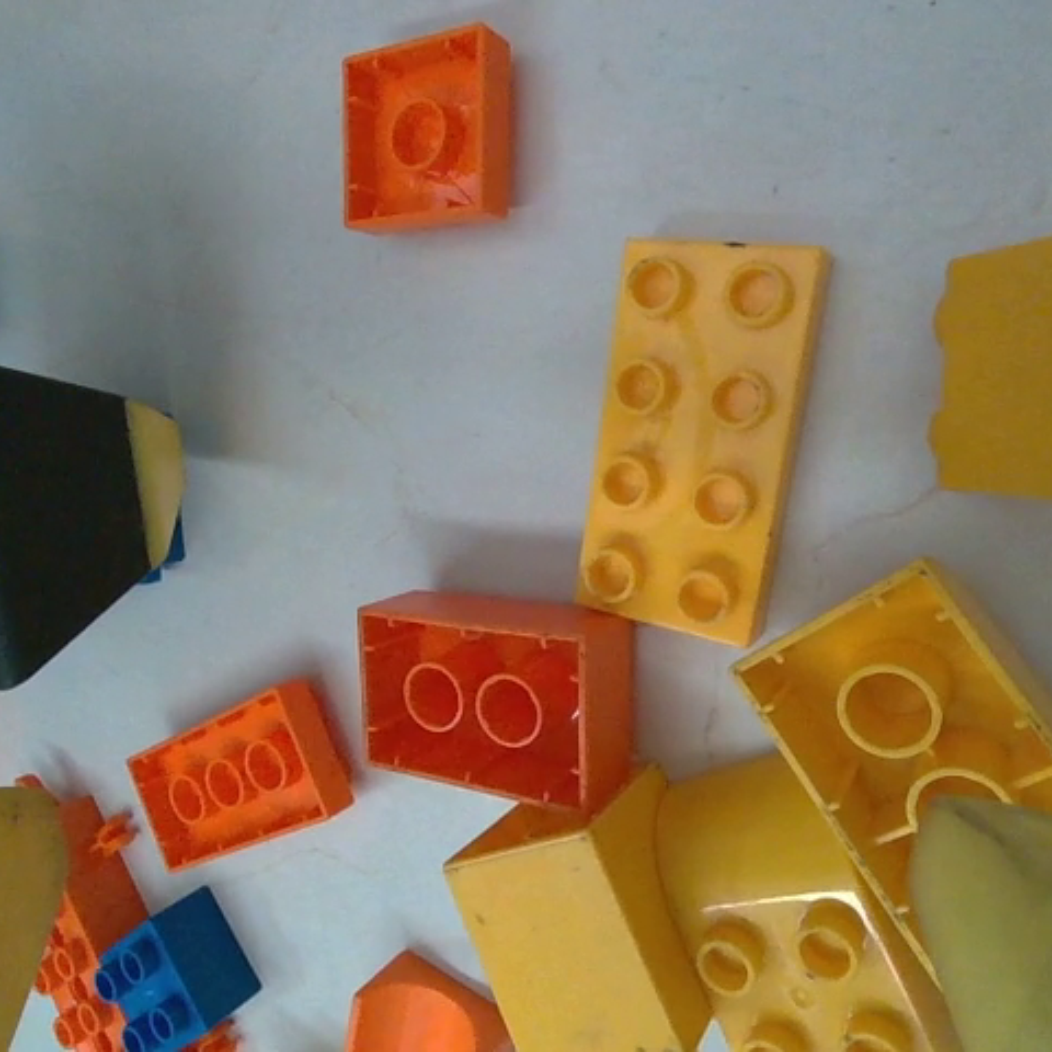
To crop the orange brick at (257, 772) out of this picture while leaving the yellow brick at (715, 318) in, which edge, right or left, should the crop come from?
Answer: left
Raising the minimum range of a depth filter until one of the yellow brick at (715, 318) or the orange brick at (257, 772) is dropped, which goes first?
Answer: the yellow brick
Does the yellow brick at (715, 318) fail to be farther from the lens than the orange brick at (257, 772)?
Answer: yes
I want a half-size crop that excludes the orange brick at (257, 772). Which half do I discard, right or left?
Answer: left
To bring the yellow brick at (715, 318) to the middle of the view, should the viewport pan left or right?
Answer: right
